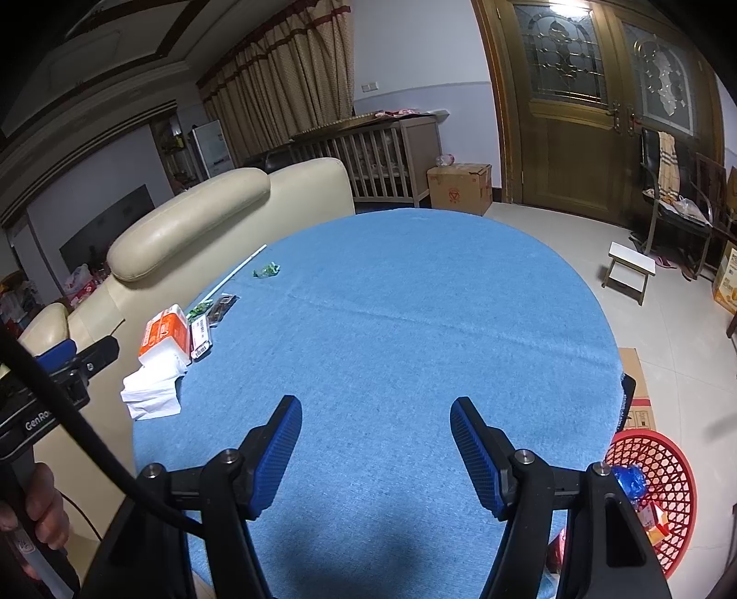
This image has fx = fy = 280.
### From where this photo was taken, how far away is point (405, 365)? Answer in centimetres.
34

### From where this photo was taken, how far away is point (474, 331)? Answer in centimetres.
36

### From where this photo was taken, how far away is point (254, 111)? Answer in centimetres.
264

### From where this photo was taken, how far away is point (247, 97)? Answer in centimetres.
250

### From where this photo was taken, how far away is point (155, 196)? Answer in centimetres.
277

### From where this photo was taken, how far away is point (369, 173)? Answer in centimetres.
202

